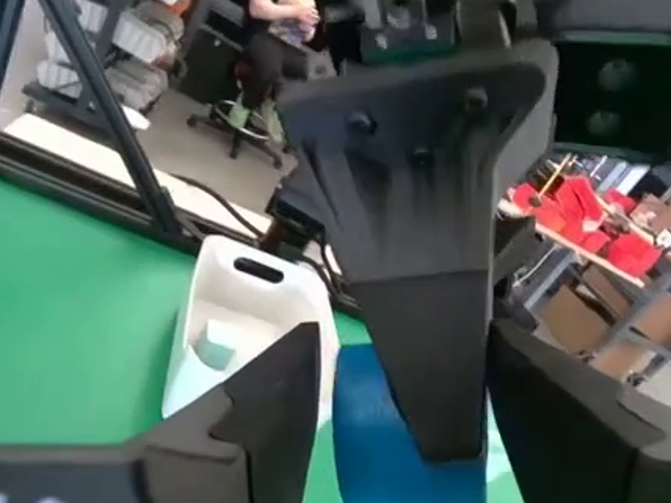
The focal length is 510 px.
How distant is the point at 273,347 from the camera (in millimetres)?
91

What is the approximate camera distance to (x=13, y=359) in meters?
0.379

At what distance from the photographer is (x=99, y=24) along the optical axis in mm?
2279

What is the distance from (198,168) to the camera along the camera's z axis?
2.727 metres

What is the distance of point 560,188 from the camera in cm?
279.4

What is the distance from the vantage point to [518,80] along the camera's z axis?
0.317 feet

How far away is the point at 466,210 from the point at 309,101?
3.8 cm

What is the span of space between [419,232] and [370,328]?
2.1cm

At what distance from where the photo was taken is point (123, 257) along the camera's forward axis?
0.536 meters

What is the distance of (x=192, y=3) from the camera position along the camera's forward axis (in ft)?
10.007

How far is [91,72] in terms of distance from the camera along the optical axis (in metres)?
0.497

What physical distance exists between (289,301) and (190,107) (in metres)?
3.121

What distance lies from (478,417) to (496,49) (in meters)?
0.071

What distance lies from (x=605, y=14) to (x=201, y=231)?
55.9 centimetres

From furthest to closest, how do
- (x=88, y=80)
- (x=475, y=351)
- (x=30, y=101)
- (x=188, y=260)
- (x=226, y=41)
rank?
(x=226, y=41), (x=30, y=101), (x=188, y=260), (x=88, y=80), (x=475, y=351)

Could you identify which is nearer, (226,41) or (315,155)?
(315,155)

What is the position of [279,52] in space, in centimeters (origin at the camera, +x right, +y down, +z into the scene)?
(-32.9, -118.2, 303.1)

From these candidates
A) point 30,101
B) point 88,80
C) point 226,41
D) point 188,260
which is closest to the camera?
point 88,80

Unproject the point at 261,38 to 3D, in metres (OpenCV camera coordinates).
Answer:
(-0.439, -1.261, 3.020)

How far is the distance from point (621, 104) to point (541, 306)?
12.745 ft

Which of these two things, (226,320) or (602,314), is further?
(602,314)

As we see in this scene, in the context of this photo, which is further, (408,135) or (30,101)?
(30,101)

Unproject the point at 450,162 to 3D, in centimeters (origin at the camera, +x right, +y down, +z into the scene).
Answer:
(2.3, -1.8, 10.3)
